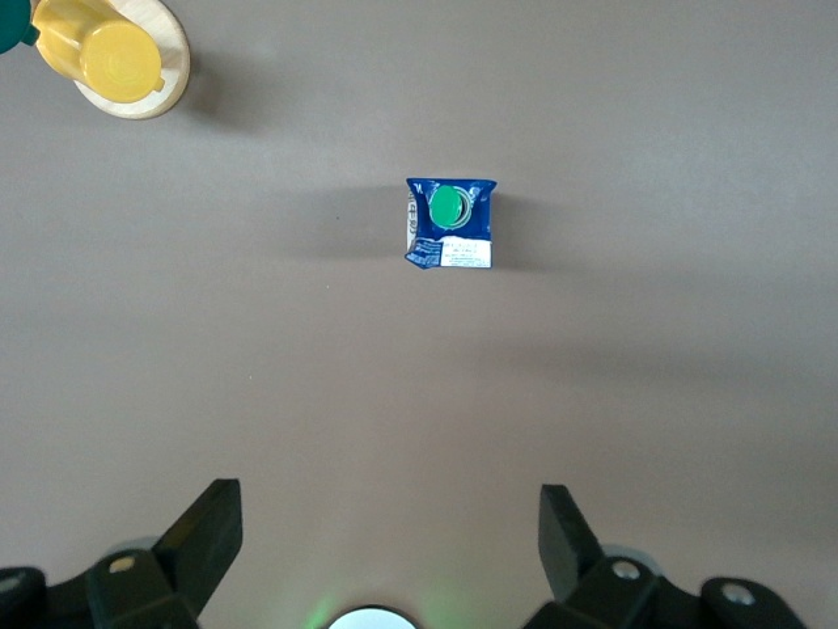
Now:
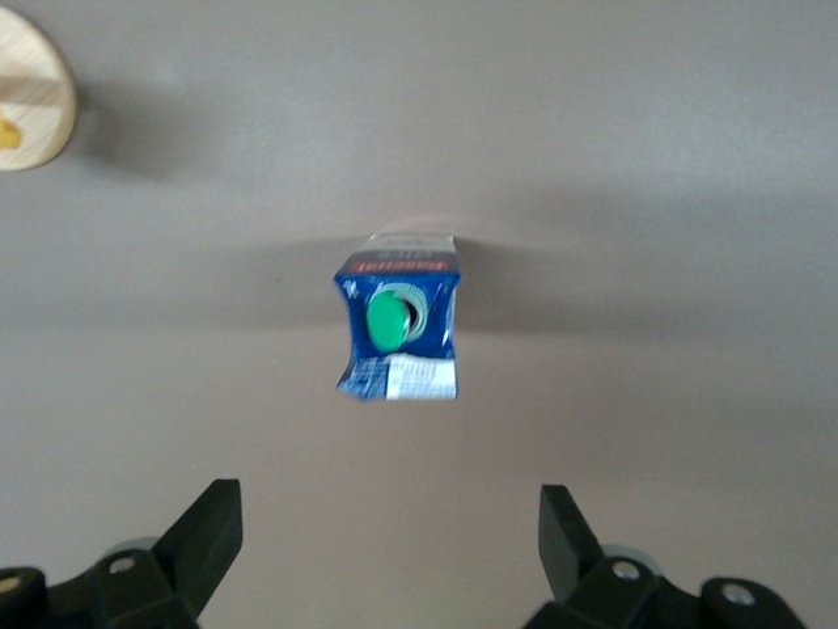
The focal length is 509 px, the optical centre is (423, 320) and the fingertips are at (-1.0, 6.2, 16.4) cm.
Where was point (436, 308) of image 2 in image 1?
[479, 204]
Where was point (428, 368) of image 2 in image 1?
[471, 247]
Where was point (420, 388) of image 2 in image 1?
[465, 261]
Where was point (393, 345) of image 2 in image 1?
[448, 224]
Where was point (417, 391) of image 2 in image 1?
[462, 262]
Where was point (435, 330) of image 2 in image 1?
[477, 220]
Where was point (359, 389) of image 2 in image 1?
[420, 260]
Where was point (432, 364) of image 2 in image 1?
[474, 244]
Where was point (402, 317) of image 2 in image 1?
[457, 203]
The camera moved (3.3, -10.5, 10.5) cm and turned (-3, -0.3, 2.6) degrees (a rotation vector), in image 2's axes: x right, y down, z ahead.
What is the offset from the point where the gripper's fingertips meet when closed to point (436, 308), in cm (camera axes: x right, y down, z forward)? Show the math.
Match in image 1: (479, 204)
Lens distortion: small
With the camera's turn undone = (479, 204) rotated by (3, 0.3, -2.6) degrees = (476, 173)
Parallax in y = 173 - 308 = -135 px
Pixels from centre = 173 - 320 = -147 px
Depth = (focal length * move down - pixels from centre * move ahead) / parallax = (509 * (-10.5) - (-147) * 10.5) / (-135) = (-5344.5 - (-1543.5)) / (-135) = -3801 / (-135) = 28.2 cm
Right of the camera = (x - centre x) * depth / focal length = (436 - 423) * 28.2 / 509 = 0.7 cm
Down from the camera = (y - centre y) * depth / focal length = (308 - 320) * 28.2 / 509 = -0.7 cm
Offset = (right, down, depth) - fingertips = (0.7, -0.7, 28.2) - (-1.0, 6.2, 16.4) = (1.7, -6.9, 11.8) cm
Would the fingertips close on that exact spot? no
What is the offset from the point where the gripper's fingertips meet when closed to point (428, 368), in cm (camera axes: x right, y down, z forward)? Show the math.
Match in image 1: (471, 247)
Lens distortion: small
With the camera's turn undone = (471, 247) rotated by (3, 0.3, -2.6) degrees = (470, 217)
Parallax in y = 217 - 368 = -151 px
Pixels from centre = 217 - 320 = -103 px
Depth = (focal length * move down - pixels from centre * move ahead) / parallax = (509 * (-10.5) - (-103) * 10.5) / (-151) = (-5344.5 - (-1081.5)) / (-151) = -4263 / (-151) = 28.2 cm
Right of the camera = (x - centre x) * depth / focal length = (428 - 423) * 28.2 / 509 = 0.3 cm
Down from the camera = (y - centre y) * depth / focal length = (368 - 320) * 28.2 / 509 = 2.7 cm
Offset = (right, down, depth) - fingertips = (0.3, 2.7, 28.2) - (-1.0, 6.2, 16.4) = (1.3, -3.5, 11.8) cm
Would the fingertips close on that exact spot? no
